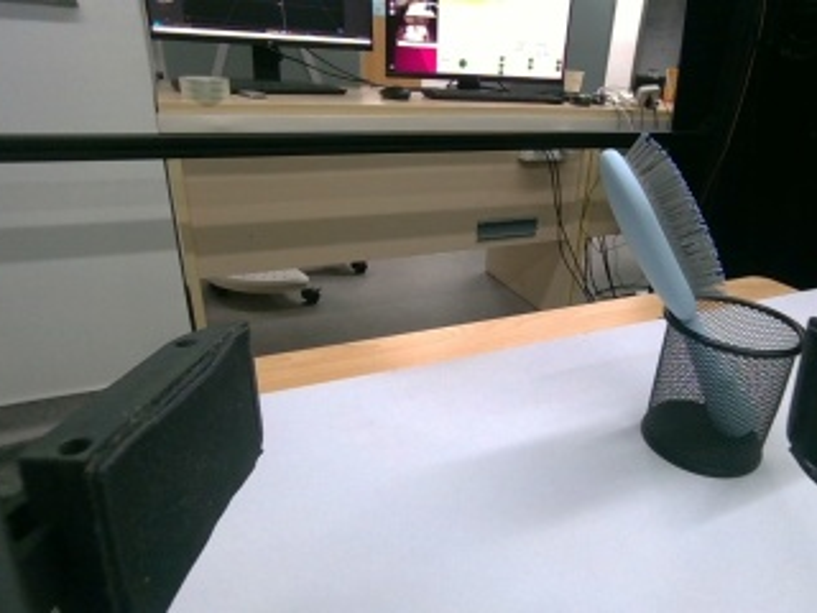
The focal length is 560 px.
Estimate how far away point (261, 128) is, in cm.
126.2
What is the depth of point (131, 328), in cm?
132.7
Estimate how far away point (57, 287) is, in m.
1.220
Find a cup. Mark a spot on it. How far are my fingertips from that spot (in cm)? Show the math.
Where the fingertips would meet: pixel (510, 343), depth ≈ 11.4 cm
Cup: pixel (731, 351), depth ≈ 32.8 cm
Ahead = object depth - fingertip depth = 32.8 - 11.4 = 21.4 cm
Right of the fingertips ≈ 15.0 cm
Down from the fingertips ≈ 1.9 cm
Distance = sqrt(ahead^2 + right^2 + down^2) = sqrt(21.4^2 + 15.0^2 + 1.9^2) = 26.2 cm
